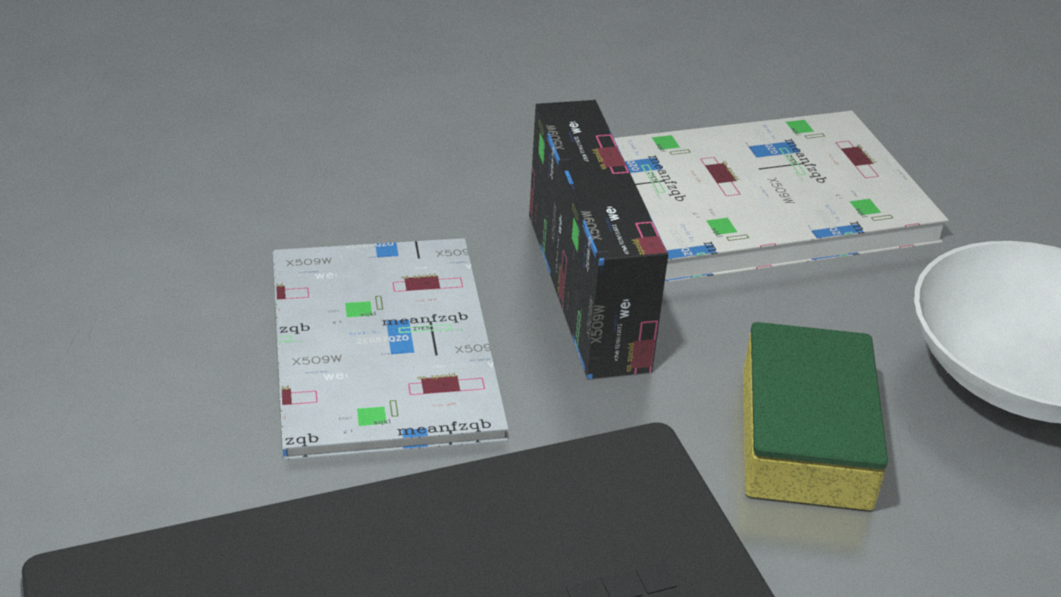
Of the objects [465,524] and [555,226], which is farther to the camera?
[555,226]

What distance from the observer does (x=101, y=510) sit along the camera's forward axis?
74.8 centimetres

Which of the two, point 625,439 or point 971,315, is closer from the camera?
point 625,439

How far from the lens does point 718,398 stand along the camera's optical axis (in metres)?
0.84

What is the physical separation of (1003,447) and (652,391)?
0.21m

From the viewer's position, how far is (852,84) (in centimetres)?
114.7

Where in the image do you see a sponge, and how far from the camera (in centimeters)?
(812, 417), 77.6 centimeters

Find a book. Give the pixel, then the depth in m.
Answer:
(776,194), 0.981 m

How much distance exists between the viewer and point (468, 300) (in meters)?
0.89

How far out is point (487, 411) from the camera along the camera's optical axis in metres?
0.81

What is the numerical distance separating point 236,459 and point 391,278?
174 mm

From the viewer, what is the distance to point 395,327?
2.831 feet

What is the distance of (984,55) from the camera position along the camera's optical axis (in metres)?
1.20

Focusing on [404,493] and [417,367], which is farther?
[417,367]

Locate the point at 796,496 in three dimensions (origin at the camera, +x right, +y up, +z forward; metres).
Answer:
(0.146, -0.109, 0.772)

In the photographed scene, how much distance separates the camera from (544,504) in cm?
75.1

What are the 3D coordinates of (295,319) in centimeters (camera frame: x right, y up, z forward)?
(-14.4, -1.3, 86.5)

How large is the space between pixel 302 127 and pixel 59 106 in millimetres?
185

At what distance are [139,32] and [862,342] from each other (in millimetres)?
657
